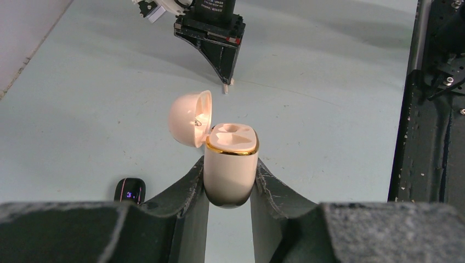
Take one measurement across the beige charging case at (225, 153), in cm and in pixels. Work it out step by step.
Physical size ≈ 5.0 cm
Opposite edges: (190, 93), (249, 195)
Size in the image = sqrt((249 - 190)^2 + (195 - 93)^2) = 118 px
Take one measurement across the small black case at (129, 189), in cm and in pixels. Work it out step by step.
Physical size ≈ 4.3 cm
Opposite edges: (116, 187), (144, 192)
Size in the image = sqrt((144 - 116)^2 + (192 - 187)^2) = 28 px
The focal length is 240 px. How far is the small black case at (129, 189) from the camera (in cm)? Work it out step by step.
Distance from the camera = focal length * physical size / size in the image = 240 * 4.3 / 28 = 36.9 cm
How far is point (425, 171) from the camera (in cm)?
35.3
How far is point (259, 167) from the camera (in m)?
0.124
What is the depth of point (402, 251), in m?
0.030
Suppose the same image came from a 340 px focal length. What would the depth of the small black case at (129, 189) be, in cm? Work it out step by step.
Distance from the camera = focal length * physical size / size in the image = 340 * 4.3 / 28 = 52.2 cm
